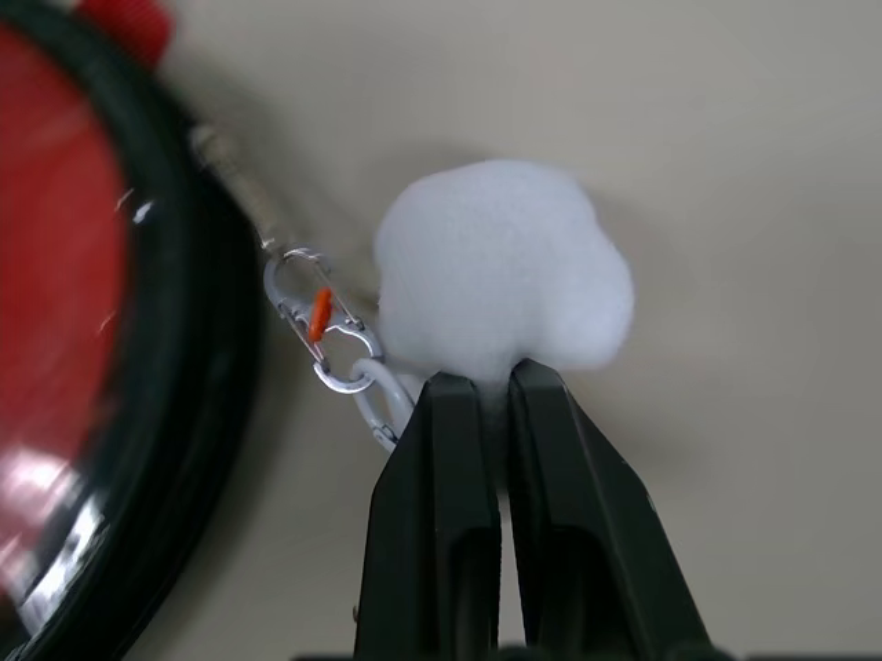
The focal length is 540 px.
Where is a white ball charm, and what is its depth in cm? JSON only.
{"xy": [499, 270], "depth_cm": 8.8}
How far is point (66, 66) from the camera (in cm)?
12.7
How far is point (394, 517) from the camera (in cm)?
6.3
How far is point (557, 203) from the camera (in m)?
0.094
